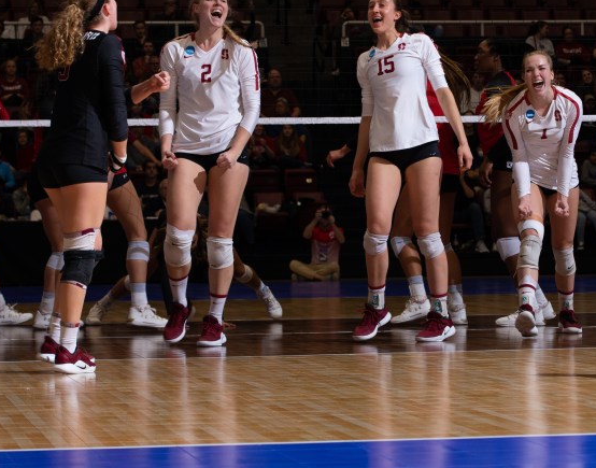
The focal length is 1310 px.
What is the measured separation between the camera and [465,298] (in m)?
12.0

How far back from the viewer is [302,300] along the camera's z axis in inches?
473

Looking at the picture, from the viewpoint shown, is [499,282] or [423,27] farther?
[423,27]

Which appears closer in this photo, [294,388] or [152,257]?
[294,388]

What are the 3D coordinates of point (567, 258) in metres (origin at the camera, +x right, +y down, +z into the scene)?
(1.81, 0.17, 8.85)

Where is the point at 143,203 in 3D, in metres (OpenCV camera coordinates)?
(-1.76, -0.34, 14.96)

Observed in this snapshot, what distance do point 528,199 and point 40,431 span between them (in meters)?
4.28

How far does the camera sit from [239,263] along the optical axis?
31.0ft

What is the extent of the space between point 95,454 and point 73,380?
80.1 inches

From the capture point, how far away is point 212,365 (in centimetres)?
714

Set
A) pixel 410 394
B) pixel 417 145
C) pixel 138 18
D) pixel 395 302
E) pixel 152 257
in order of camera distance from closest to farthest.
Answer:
1. pixel 410 394
2. pixel 417 145
3. pixel 152 257
4. pixel 395 302
5. pixel 138 18

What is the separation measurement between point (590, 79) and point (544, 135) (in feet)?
24.7

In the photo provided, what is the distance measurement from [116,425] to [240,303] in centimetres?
644

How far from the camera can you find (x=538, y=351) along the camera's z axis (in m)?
7.69

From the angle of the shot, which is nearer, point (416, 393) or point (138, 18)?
point (416, 393)

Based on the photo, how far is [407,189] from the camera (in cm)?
856

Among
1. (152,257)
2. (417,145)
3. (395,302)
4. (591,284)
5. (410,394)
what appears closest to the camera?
(410,394)

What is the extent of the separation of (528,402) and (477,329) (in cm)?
333

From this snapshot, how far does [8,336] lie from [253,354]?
2.08 m

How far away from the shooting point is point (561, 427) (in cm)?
511

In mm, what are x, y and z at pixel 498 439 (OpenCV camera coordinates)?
(738, 756, 4852)

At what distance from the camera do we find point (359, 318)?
33.0ft

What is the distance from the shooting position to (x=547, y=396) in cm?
592
